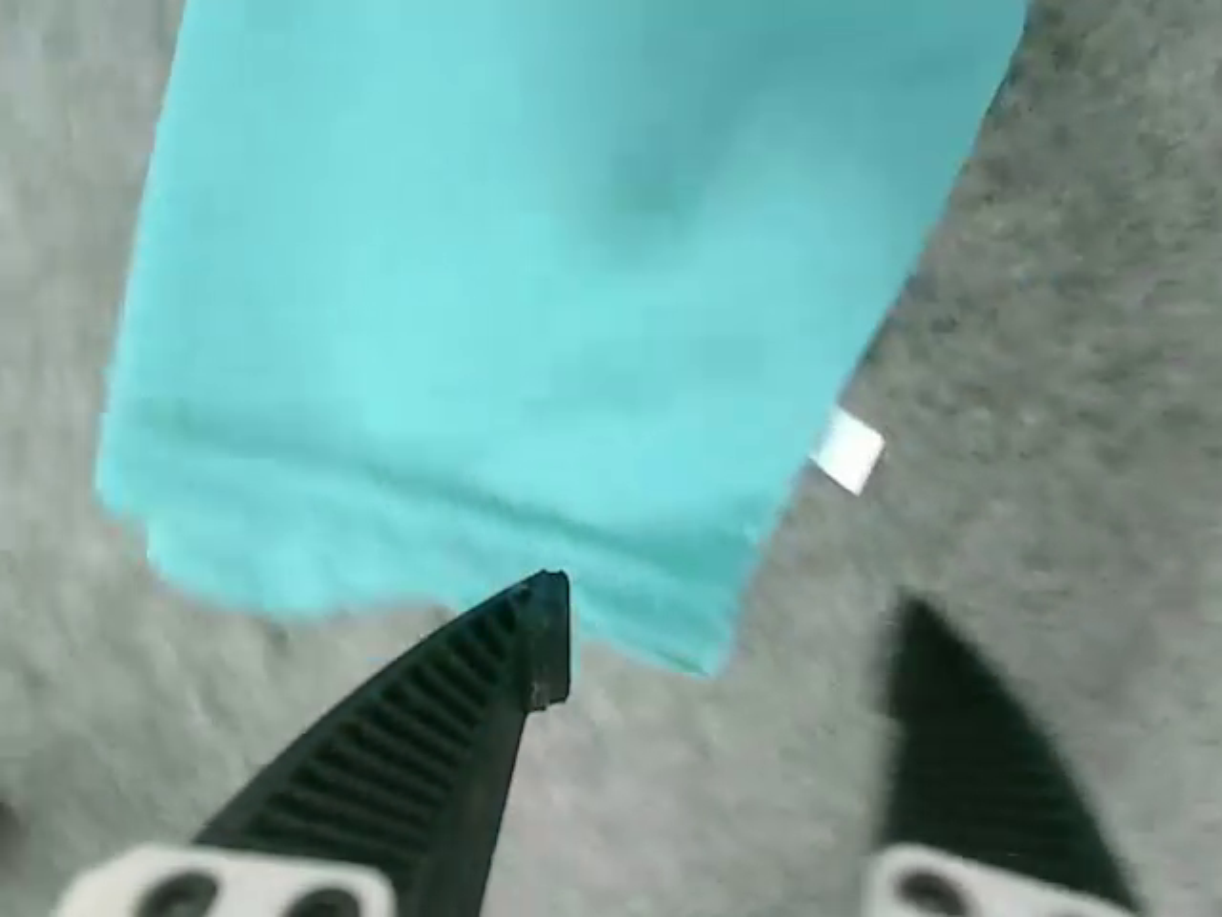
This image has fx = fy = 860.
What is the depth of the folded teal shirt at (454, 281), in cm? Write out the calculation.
True span ≈ 16.9 cm
Edges: (137, 239), (869, 338)
Span in pixels = sqrt((869 - 137)^2 + (338 - 239)^2) = 739 px
Distance from the camera = focal length * true span / span in pixels = 860 * 16.9 / 739 = 19.7 cm
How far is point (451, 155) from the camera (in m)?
0.188
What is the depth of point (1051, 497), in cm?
20.8
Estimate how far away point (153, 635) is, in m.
0.237
